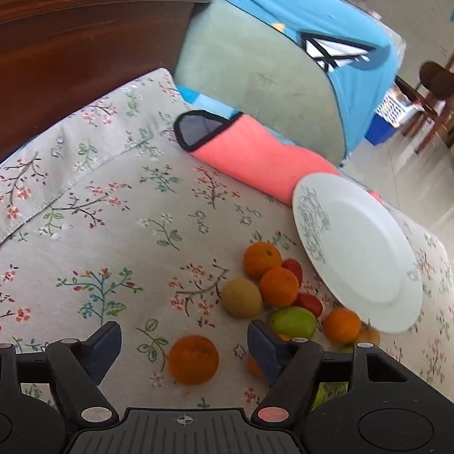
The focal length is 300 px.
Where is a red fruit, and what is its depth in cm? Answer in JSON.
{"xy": [307, 302], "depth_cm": 22.5}
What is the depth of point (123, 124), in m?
0.29
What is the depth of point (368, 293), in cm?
26.5
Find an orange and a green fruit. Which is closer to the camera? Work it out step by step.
Orange: pixel (193, 360), depth ≈ 16.8 cm
Green fruit: pixel (294, 322), depth ≈ 20.1 cm
Comparison: 16.8 < 20.1
Closer: orange
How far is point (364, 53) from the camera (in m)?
0.29
